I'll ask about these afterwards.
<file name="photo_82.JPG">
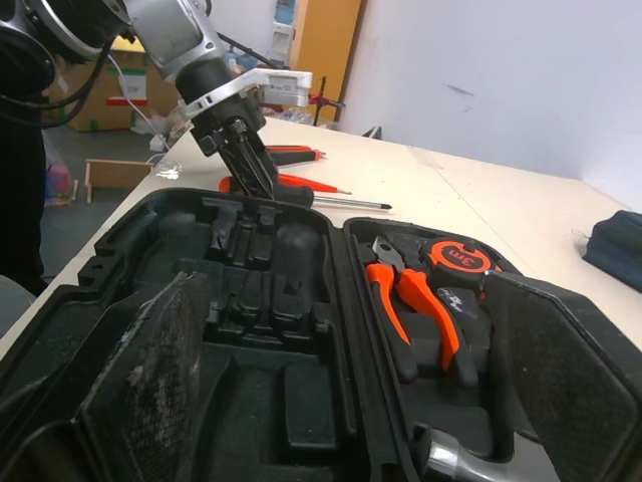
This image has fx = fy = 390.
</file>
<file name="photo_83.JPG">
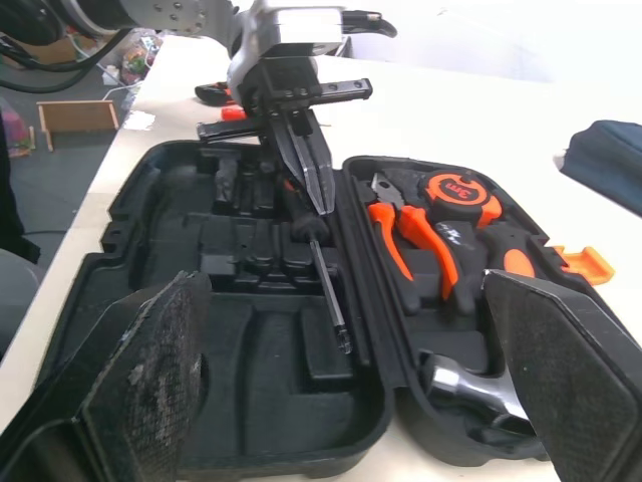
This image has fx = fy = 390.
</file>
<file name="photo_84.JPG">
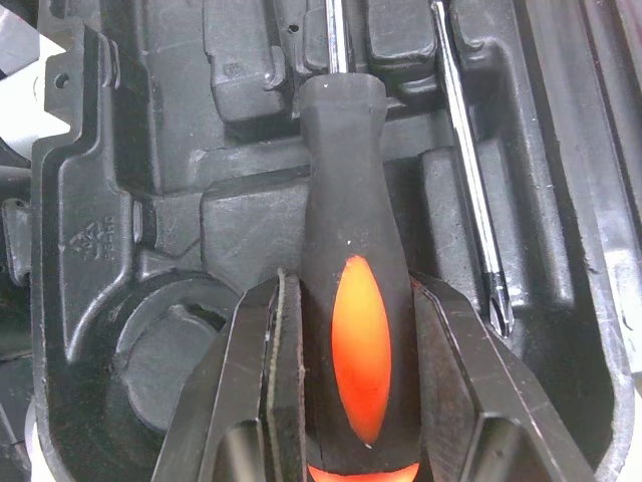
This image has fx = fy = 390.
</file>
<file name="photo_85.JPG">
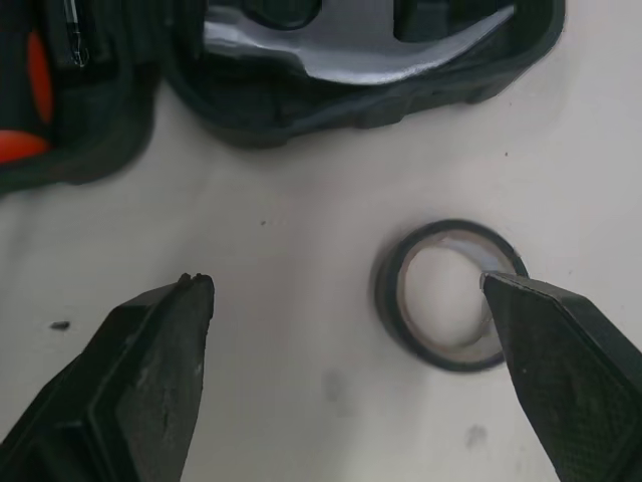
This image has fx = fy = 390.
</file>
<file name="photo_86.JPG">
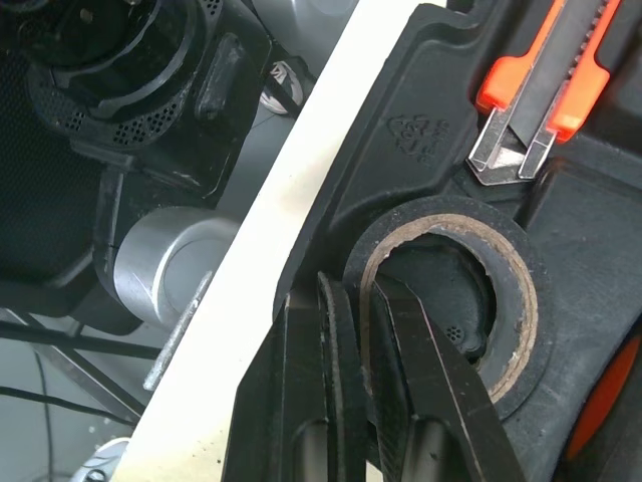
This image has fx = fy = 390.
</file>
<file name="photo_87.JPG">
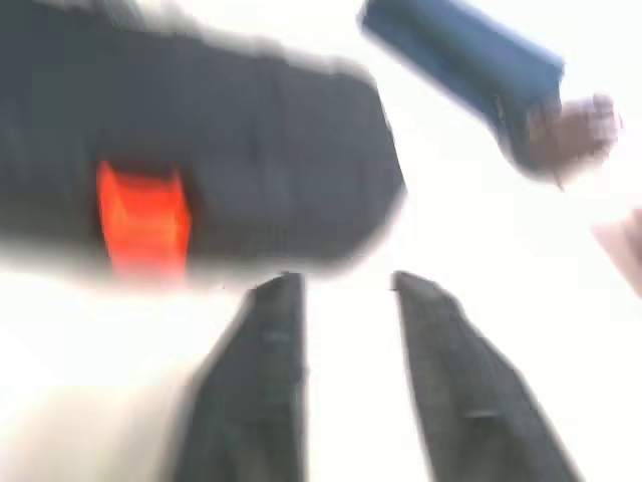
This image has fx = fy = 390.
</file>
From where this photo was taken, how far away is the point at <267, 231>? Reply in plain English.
The camera is 7.0 inches from the point at <267, 231>.
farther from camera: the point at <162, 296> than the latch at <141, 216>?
Yes.
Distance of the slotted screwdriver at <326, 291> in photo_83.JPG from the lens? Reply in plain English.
It's 8.5 inches away.
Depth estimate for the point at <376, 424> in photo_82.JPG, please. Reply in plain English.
That's 6.5 inches.
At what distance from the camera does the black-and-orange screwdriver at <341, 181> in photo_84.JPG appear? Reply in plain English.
Roughly 3.4 inches from the viewpoint.
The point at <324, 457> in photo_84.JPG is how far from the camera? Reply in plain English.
About 3.1 inches from the camera.
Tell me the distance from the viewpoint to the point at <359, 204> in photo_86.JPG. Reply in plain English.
About 4.2 inches.
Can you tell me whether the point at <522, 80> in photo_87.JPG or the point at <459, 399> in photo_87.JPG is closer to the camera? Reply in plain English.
The point at <459, 399> in photo_87.JPG is in front.
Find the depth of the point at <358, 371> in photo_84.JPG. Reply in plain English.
It's 3.0 inches away.
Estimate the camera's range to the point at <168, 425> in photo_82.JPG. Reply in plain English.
2.7 inches from the camera.
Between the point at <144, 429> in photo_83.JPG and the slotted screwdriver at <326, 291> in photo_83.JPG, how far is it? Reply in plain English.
Looks like 6.2 inches.
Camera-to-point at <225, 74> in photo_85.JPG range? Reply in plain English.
5.4 inches, roughly.
